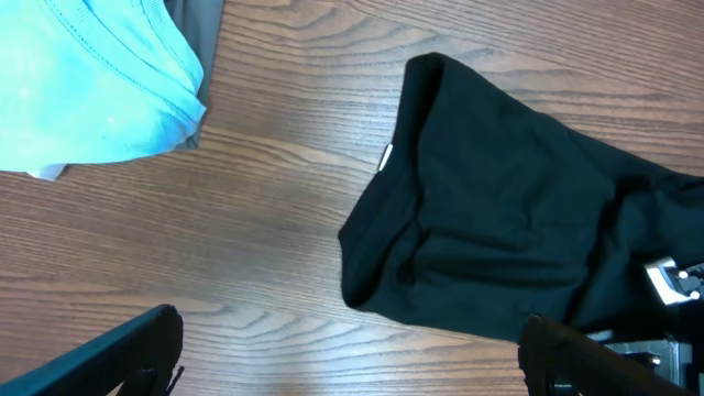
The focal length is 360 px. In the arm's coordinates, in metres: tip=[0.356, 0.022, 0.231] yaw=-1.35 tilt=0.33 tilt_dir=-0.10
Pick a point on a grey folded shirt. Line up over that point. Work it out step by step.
Grey folded shirt: pixel (207, 23)
Where the gripper would land: (324, 198)
Error right in the picture ≈ -0.093 m
Error up in the picture ≈ 0.143 m
Picture right, in the arm's axes = (cos(yaw), sin(yaw)) = (cos(-1.35), sin(-1.35)) = (0.219, -0.976)
Picture up, in the arm's axes = (-sin(yaw), cos(yaw)) = (0.976, 0.219)
Move = error right * picture right + error up * picture up = -0.093 * (0.219, -0.976) + 0.143 * (0.976, 0.219) = (0.119, 0.122) m
New position = tip + move = (0.356, 0.022) + (0.119, 0.122) = (0.475, 0.144) m
Distance to move = sqrt(0.119^2 + 0.122^2) = 0.170 m
Lined up already (within 0.02 m)? 0.170 >= 0.02, so no
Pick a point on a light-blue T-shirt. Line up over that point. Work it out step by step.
Light-blue T-shirt: pixel (89, 77)
Where the gripper would land: (324, 198)
Error right in the picture ≈ -0.144 m
Error up in the picture ≈ 0.088 m
Picture right, in the arm's axes = (cos(yaw), sin(yaw)) = (cos(-1.35), sin(-1.35)) = (0.219, -0.976)
Picture up, in the arm's axes = (-sin(yaw), cos(yaw)) = (0.976, 0.219)
Move = error right * picture right + error up * picture up = -0.144 * (0.219, -0.976) + 0.088 * (0.976, 0.219) = (0.054, 0.160) m
New position = tip + move = (0.356, 0.022) + (0.054, 0.160) = (0.410, 0.182) m
Distance to move = sqrt(0.054^2 + 0.160^2) = 0.169 m
Lined up already (within 0.02 m)? 0.169 >= 0.02, so no
